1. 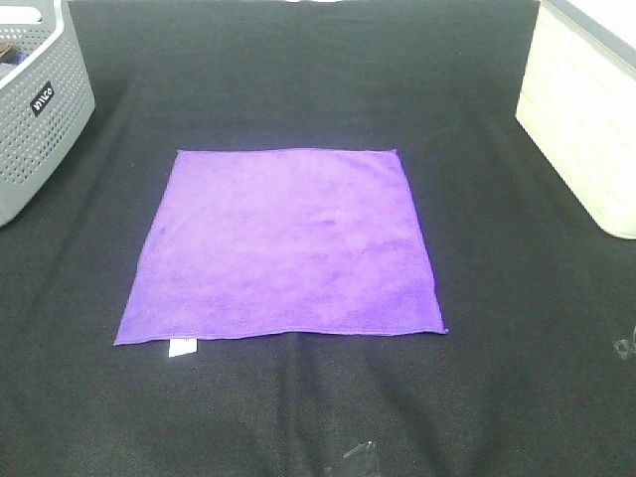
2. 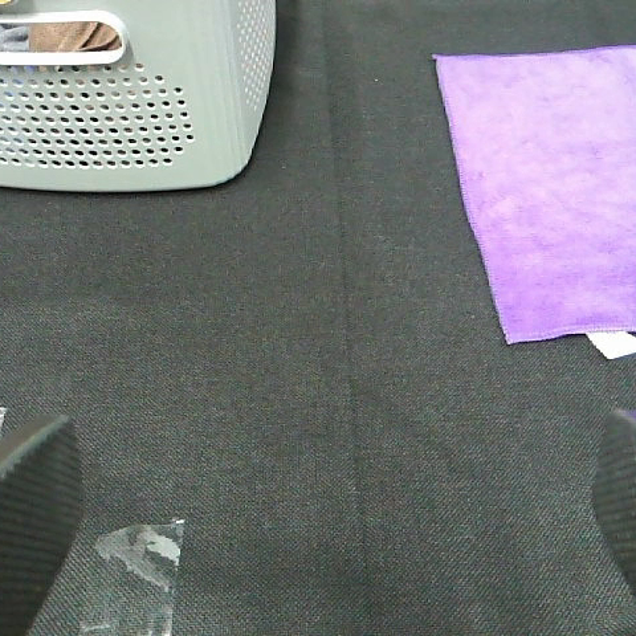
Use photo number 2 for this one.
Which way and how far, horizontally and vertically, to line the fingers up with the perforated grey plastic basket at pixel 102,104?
Left 15.8 cm and up 3.0 cm.
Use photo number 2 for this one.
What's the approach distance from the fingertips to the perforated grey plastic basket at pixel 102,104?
About 37.0 cm.
